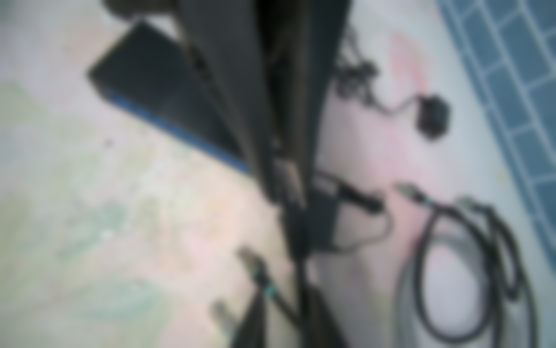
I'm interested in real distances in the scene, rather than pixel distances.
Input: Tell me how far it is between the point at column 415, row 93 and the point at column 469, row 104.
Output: 152 millimetres
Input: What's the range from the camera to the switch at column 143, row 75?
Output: 162 millimetres
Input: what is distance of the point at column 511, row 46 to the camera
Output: 370 millimetres
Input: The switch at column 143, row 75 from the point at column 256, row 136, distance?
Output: 146 millimetres
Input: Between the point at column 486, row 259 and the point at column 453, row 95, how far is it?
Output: 276 millimetres
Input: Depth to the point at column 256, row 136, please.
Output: 71 millimetres
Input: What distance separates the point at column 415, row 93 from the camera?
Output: 326 millimetres
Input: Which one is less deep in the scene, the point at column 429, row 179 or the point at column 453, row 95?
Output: the point at column 429, row 179
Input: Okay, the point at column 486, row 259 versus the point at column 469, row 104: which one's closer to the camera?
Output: the point at column 486, row 259
